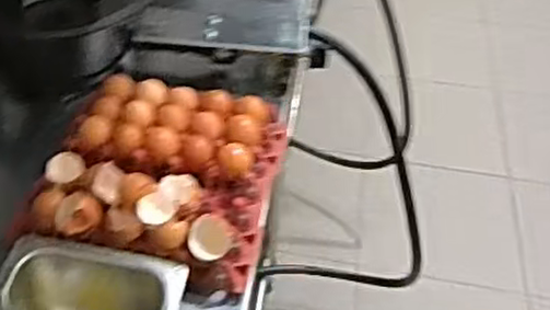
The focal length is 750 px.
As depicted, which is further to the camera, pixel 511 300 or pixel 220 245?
pixel 511 300

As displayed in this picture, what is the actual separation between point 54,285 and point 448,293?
1288 mm

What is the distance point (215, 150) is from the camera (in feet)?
3.050

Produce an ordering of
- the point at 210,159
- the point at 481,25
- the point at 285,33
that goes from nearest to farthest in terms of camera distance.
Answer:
1. the point at 210,159
2. the point at 285,33
3. the point at 481,25

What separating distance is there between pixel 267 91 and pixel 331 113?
0.979 meters

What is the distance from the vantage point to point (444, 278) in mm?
1893

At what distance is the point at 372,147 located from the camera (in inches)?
80.00

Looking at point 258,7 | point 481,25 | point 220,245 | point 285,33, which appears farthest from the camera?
point 481,25

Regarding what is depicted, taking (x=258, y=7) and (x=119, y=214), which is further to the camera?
(x=258, y=7)

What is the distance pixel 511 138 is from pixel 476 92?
164mm

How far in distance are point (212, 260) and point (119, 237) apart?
10.4cm

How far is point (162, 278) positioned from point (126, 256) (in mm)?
43

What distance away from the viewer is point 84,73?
108.4 centimetres

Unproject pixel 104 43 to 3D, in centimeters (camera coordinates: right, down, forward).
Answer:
(-24.7, -16.1, 106.9)

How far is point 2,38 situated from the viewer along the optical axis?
1.069 meters

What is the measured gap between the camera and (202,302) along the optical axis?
829 millimetres

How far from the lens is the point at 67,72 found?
1107 mm

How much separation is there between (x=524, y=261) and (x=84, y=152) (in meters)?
1.401

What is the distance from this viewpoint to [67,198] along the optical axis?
0.846 m

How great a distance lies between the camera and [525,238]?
205.9cm

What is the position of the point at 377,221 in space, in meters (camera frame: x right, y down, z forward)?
(0.258, 0.170, 2.055)

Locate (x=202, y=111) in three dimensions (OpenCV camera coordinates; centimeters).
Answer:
(-9.4, -5.7, 98.0)

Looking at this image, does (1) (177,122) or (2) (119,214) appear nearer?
(2) (119,214)
